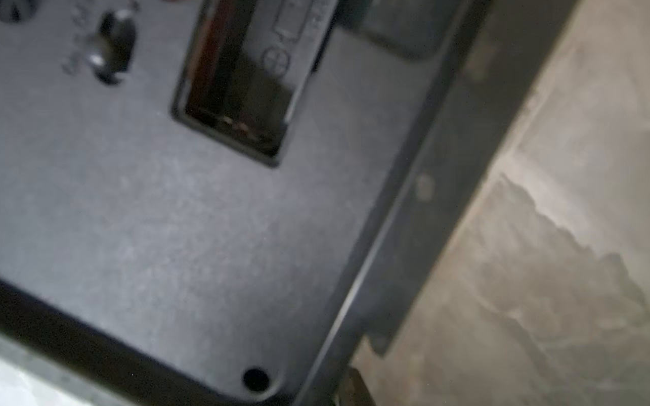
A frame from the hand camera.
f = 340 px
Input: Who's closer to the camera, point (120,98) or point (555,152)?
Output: point (120,98)
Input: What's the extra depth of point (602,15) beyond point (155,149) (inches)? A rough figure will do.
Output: 1
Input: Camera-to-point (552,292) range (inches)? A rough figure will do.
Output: 3
